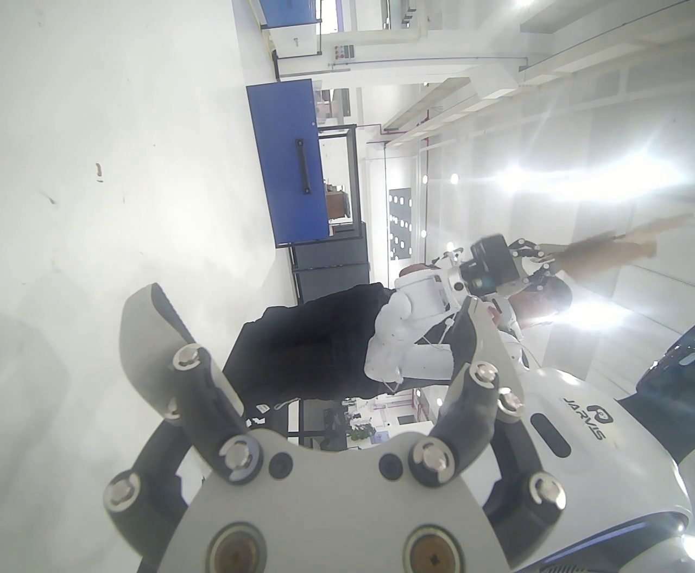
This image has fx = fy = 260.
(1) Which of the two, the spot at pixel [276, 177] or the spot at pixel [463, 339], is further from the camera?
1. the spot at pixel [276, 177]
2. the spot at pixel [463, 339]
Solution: 1. the spot at pixel [276, 177]
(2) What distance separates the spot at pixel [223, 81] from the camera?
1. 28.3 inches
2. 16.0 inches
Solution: 2. 16.0 inches
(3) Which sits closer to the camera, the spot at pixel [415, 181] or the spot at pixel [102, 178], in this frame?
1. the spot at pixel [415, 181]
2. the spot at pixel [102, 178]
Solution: 2. the spot at pixel [102, 178]
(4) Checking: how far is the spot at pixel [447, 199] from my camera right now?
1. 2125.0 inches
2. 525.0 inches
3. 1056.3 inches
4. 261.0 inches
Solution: 4. 261.0 inches
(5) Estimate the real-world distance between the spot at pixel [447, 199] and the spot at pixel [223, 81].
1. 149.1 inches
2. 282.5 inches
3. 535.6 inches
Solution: 2. 282.5 inches
